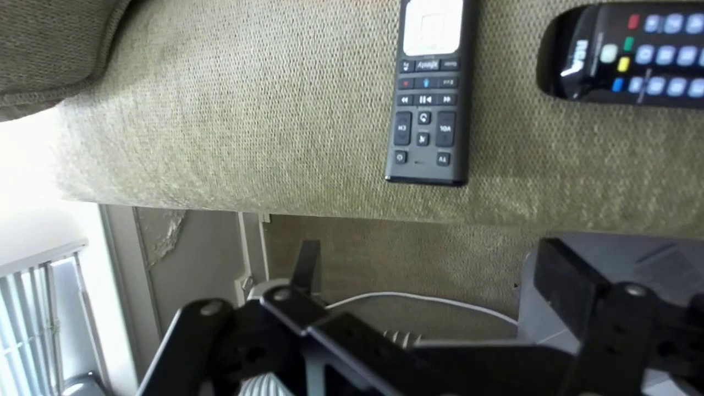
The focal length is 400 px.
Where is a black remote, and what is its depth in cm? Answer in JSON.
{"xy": [429, 139], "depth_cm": 24.2}
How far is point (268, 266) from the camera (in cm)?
135.2
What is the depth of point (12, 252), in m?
0.69
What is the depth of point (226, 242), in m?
1.16
